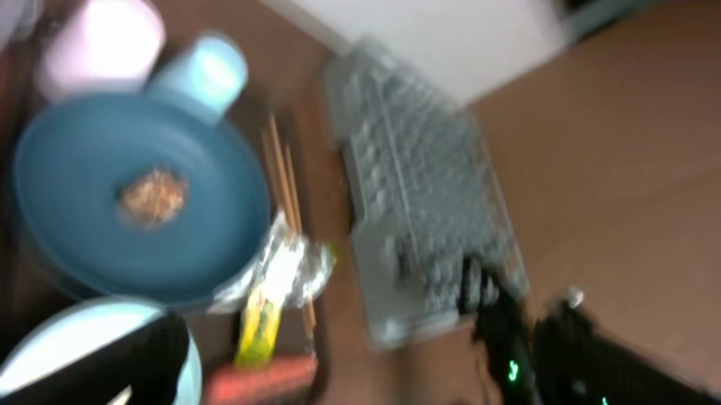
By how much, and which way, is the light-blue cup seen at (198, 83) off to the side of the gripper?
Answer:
left by 159 millimetres
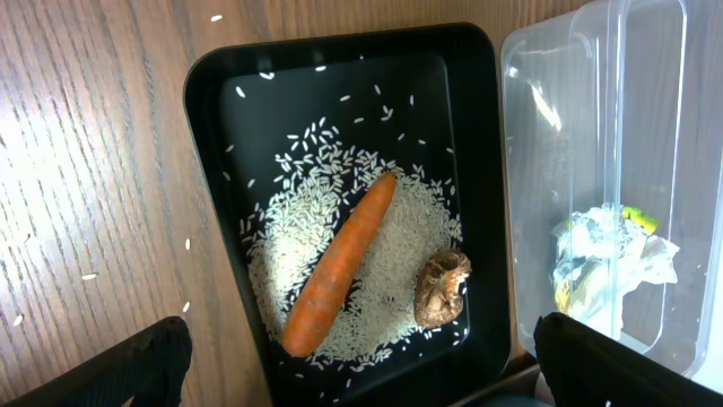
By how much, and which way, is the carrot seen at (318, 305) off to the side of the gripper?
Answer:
left by 29 millimetres
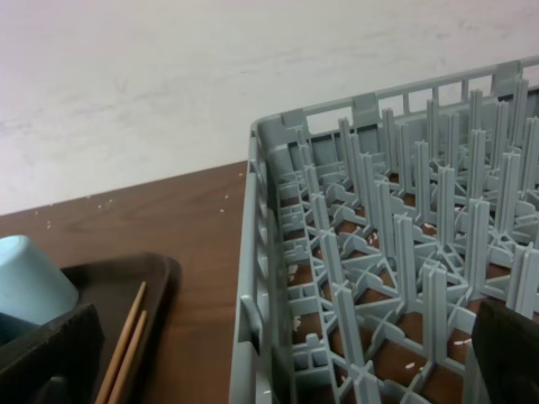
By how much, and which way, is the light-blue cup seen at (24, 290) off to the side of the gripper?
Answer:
left by 252 millimetres
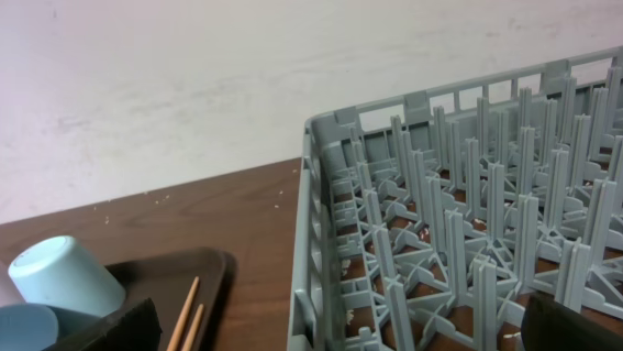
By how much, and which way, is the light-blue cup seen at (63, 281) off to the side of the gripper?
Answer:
left by 259 millimetres
